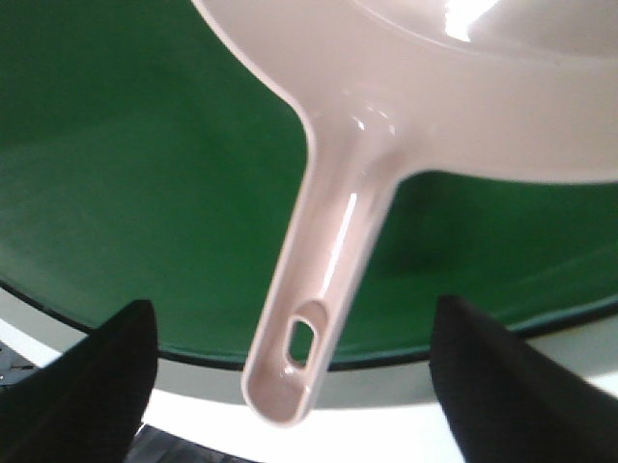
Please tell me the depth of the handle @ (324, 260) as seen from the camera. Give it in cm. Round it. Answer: ~16 cm
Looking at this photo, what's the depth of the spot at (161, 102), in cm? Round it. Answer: ~28 cm
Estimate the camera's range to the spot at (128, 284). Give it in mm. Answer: ~422 mm
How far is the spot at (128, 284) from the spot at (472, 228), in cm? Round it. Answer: ~31 cm
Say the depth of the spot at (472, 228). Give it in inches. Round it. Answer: ~8 in
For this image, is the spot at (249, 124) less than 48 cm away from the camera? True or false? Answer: true
